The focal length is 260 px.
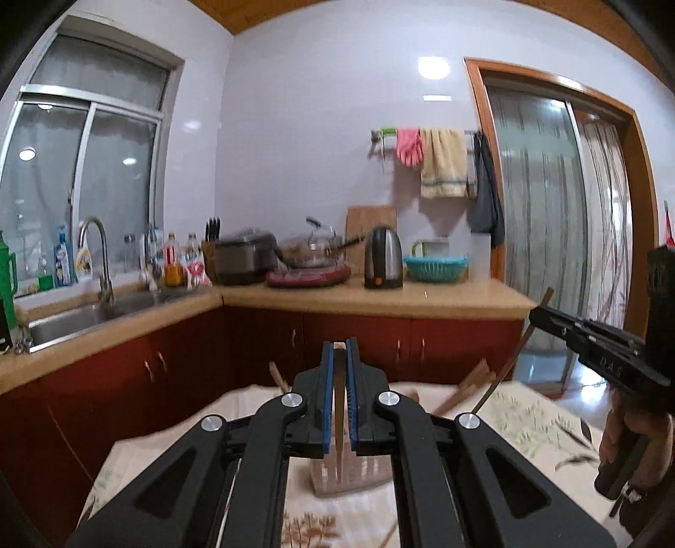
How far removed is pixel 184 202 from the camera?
1329mm

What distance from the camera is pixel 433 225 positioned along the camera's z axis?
47.86 inches

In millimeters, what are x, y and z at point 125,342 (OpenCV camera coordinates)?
(-605, 166, 530)

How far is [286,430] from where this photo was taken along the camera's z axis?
0.228 feet

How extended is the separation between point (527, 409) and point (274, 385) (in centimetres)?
89.0

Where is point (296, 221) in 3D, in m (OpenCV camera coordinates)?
(-0.241, -0.352, 1.424)

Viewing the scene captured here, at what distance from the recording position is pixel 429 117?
1.111 m

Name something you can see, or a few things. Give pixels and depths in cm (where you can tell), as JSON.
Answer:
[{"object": "slotted utensil holder", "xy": [350, 472], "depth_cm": 30.0}, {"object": "floral tablecloth", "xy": [527, 426], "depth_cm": 38.6}, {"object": "pale wooden chopstick", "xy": [340, 422]}]

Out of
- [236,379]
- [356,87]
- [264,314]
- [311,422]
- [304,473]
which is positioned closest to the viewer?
[311,422]

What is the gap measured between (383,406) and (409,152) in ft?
4.040

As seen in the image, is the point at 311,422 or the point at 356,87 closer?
the point at 311,422

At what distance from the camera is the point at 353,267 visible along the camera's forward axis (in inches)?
51.40

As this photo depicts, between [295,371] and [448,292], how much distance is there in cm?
62.9

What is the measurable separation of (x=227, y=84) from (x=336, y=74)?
91.8 centimetres

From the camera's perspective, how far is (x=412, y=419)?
2.71 inches

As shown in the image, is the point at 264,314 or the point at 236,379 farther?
the point at 236,379

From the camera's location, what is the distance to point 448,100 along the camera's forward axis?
1.057m

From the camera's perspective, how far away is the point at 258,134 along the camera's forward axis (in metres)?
1.411
